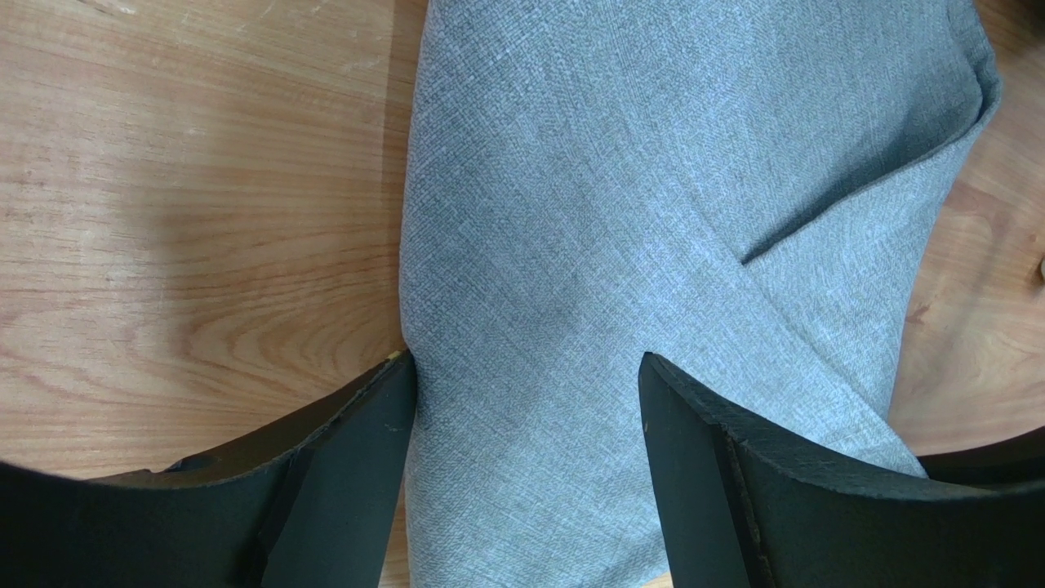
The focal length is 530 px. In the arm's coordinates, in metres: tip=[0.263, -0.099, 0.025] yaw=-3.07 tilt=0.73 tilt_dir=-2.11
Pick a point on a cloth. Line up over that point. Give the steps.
Cloth: at (687, 156)
Spot straight below the gripper: (509, 351)
Offset right in the image: about 0.065 m
Offset up in the image: about 0.055 m
Image right, in the arm's axes = (cos(yaw), sin(yaw)) = (cos(-3.07), sin(-3.07)) = (-0.997, -0.072)
Image up, in the arm's axes = (-sin(yaw), cos(yaw)) = (0.072, -0.997)
Move = offset right * image right + offset up * image up = 0.065 * (-0.997, -0.072) + 0.055 * (0.072, -0.997) = (-0.061, -0.060) m
New position = tip + move = (0.263, -0.099) + (-0.061, -0.060) = (0.202, -0.159) m
Distance to move = sqrt((-0.061)^2 + (-0.060)^2) = 0.086 m
Lined up before moving (within 0.02 m)? 0.086 >= 0.02, so no
